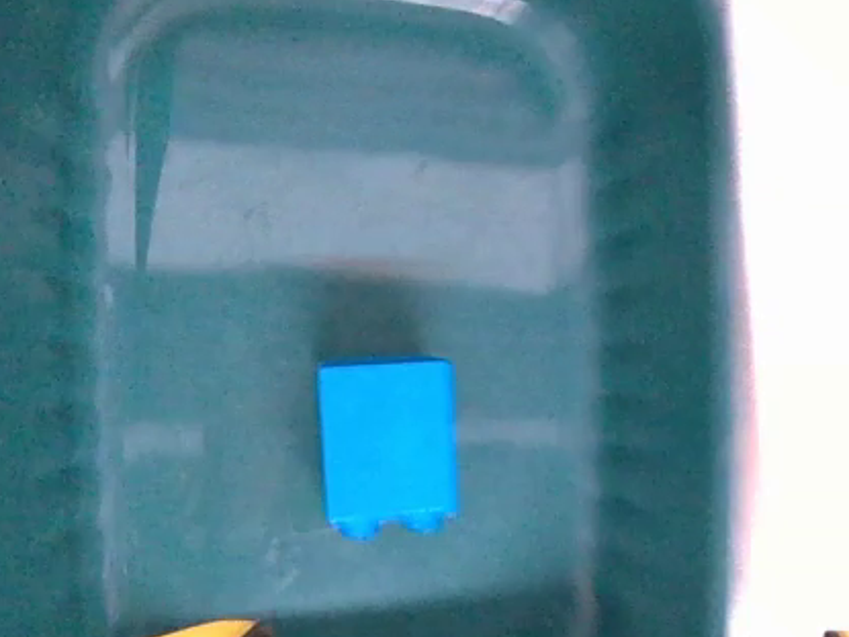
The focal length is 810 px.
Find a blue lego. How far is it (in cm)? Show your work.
Location: (383, 410)
Endpoints: (384, 362), (392, 519)
Size in pixels = sqrt((392 - 384)**2 + (519 - 362)**2) = 157 px
Actual size ~ 3.9 cm
Depth = focal length * actual size / size in pixels = 810 * 3.9 / 157 = 20.1 cm
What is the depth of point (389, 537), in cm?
22.8
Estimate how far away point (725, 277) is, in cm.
19.2
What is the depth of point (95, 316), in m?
0.201
